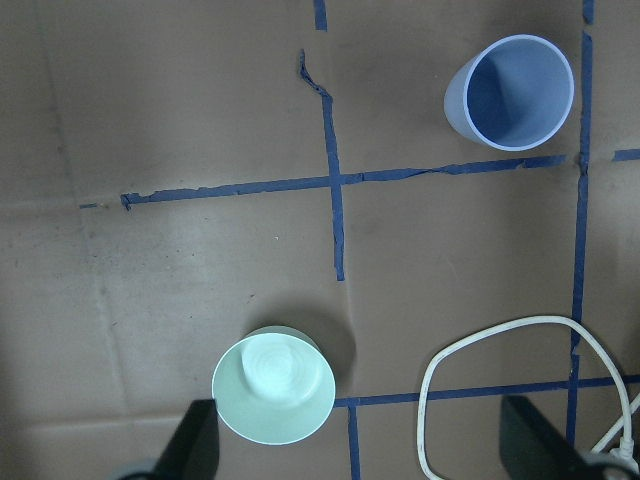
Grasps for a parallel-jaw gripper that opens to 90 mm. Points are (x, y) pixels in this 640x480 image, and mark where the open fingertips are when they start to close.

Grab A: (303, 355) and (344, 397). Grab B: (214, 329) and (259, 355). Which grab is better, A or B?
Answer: B

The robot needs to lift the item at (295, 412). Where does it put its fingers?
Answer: [[208, 361], [247, 369]]

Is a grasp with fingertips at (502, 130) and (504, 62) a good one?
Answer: No

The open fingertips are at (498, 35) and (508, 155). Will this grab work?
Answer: Yes

